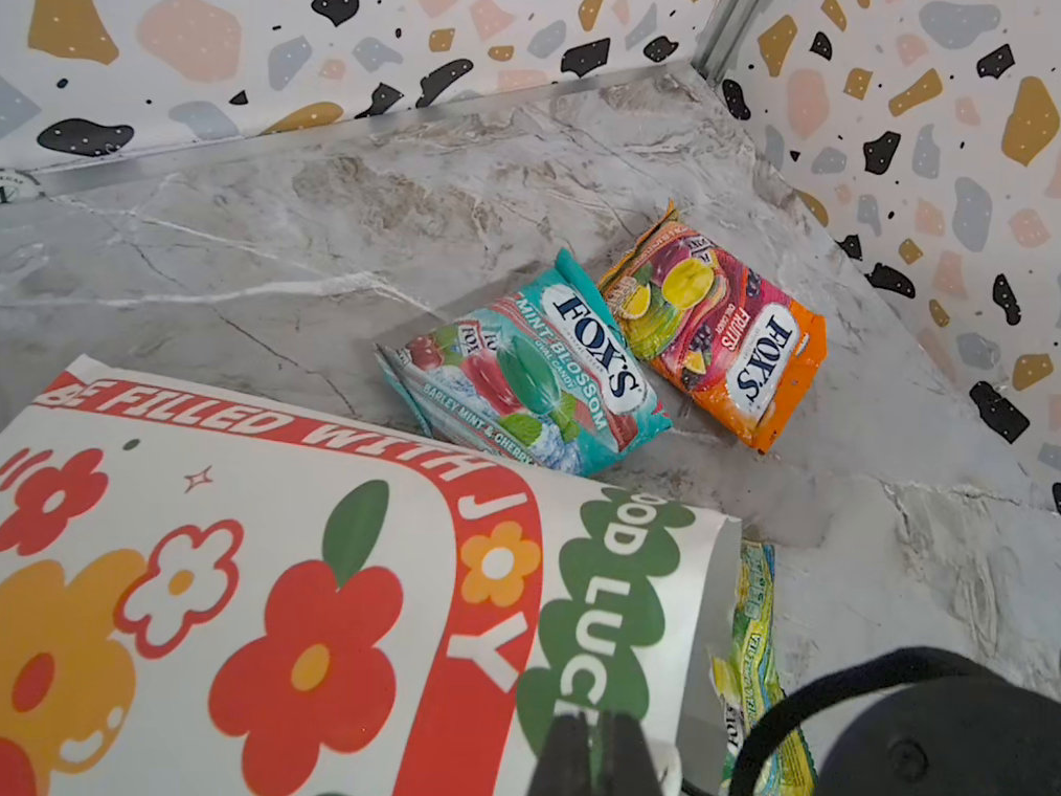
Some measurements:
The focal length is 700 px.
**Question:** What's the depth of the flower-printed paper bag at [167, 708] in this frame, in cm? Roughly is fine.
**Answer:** 17 cm.

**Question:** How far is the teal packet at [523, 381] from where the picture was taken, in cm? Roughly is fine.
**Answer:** 42 cm.

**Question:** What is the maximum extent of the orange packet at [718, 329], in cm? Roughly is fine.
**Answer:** 16 cm.

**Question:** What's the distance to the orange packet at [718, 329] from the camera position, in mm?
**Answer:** 499 mm.

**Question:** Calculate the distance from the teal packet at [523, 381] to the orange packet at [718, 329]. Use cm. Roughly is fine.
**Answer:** 16 cm.

